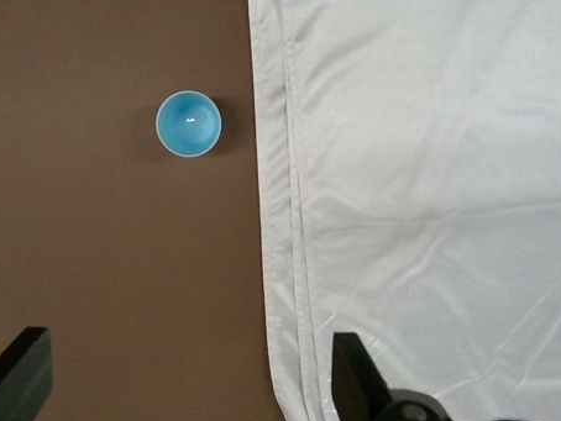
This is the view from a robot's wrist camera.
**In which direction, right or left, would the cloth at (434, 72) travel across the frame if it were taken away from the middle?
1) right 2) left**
1) right

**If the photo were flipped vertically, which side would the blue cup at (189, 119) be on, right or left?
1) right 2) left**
2) left

